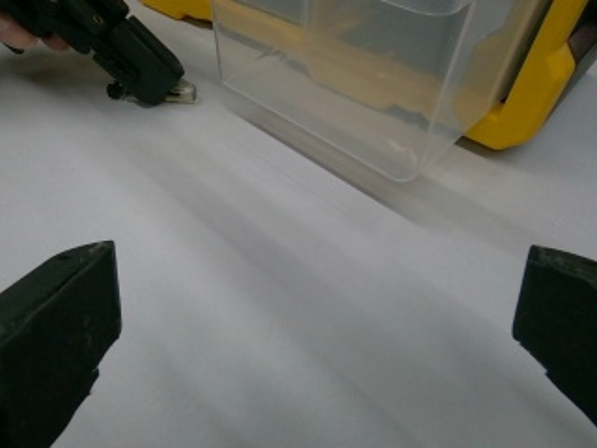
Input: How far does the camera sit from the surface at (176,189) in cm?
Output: 18.9 cm
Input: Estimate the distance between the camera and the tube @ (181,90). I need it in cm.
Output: 23.4 cm
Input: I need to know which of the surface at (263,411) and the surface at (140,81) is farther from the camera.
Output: The surface at (140,81)
